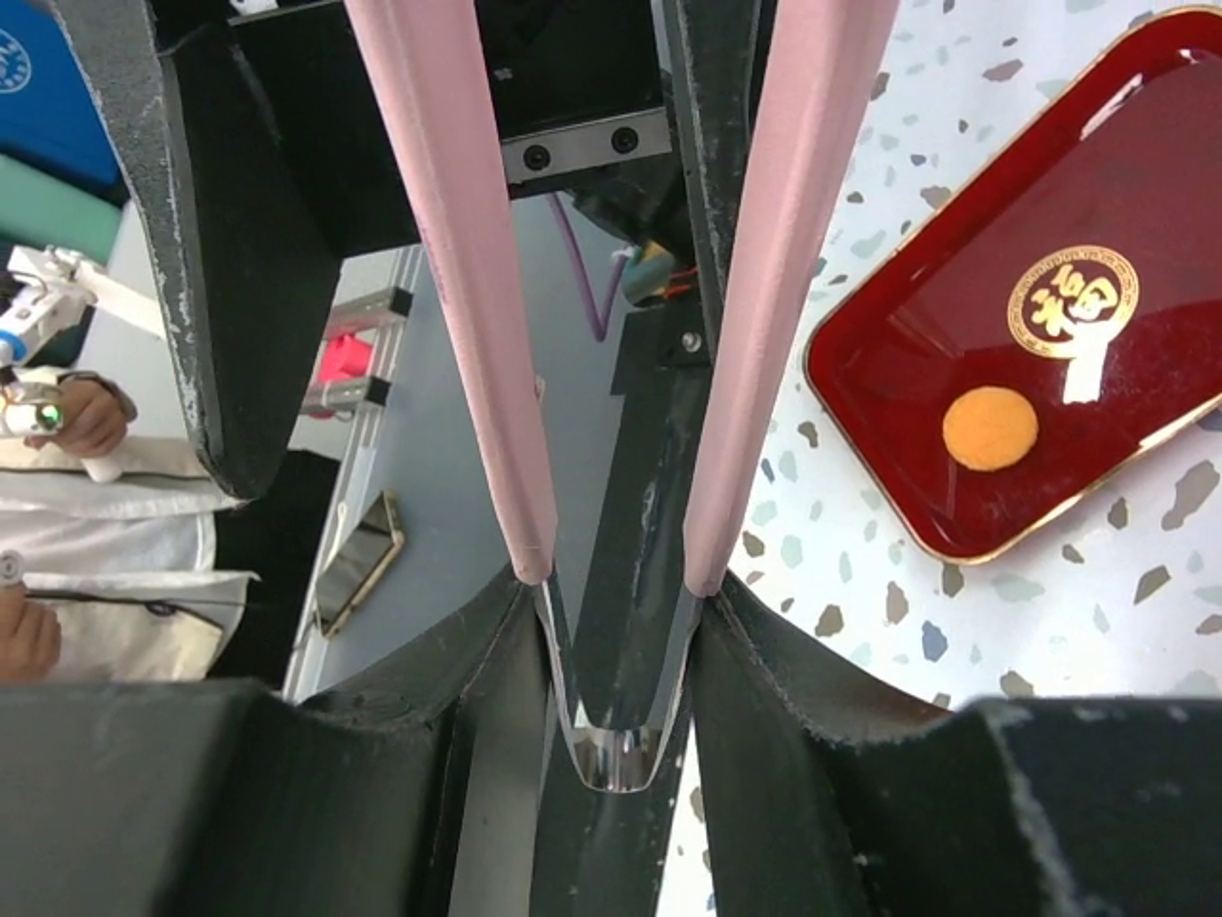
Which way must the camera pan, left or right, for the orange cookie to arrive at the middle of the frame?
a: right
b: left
a
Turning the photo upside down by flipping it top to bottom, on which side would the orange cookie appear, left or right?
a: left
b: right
b
